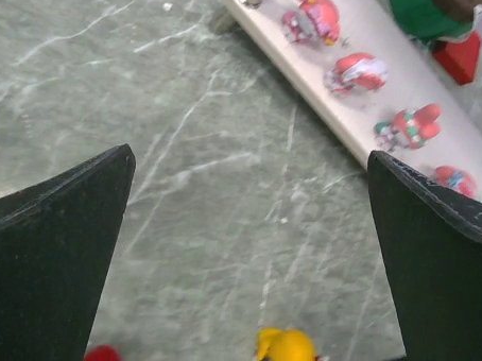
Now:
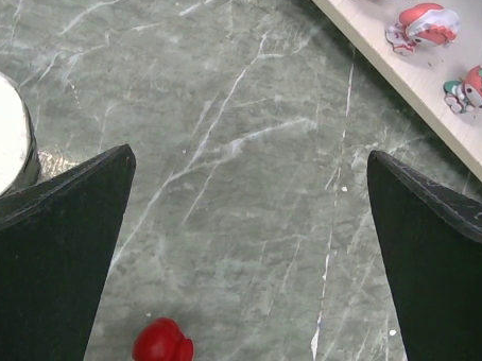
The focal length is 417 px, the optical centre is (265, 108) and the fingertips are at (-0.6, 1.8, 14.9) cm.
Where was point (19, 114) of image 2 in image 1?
out of view
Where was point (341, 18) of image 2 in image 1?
[284, 62]
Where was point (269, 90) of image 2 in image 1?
[216, 126]
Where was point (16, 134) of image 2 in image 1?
out of view
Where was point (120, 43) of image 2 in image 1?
[75, 75]
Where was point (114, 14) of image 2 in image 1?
[70, 48]
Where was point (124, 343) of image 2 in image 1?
out of view
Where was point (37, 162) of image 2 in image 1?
out of view
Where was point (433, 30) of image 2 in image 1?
[365, 77]
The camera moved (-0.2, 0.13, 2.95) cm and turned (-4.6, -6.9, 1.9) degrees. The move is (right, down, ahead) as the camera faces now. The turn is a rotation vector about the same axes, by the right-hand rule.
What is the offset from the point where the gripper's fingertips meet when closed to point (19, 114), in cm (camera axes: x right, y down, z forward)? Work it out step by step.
Match in image 1: out of view, so can't triangulate
Estimated depth ≈ 21.1 cm
Right of the camera ≈ -12.6 cm
Down from the camera ≈ 0.3 cm
Offset = (right, down, depth) − fingertips = (-12.6, 0.3, 21.1) − (-0.6, 1.8, 14.9) = (-12.0, -1.5, 6.2) cm
Between the fingers? no
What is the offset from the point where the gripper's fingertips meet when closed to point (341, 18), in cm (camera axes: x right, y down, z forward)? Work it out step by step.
Match in image 1: (284, 62)
Lens distortion: small
Without the rotation = (284, 62) rotated by (4.6, 6.9, -1.9) degrees = (333, 25)
Parallax in x = 333 − 341 = -8 px, too small to triangulate
Estimated depth ≈ 38.6 cm
Right of the camera = (x − centre x) × depth / focal length = (341 − 265) × 38.6 / 417 = 7.0 cm
Down from the camera = (y − centre y) × depth / focal length = (18 − 108) × 38.6 / 417 = -8.3 cm
Offset = (right, down, depth) − fingertips = (7.0, -8.3, 38.6) − (-0.6, 1.8, 14.9) = (7.6, -10.1, 23.7) cm
Between the fingers? no
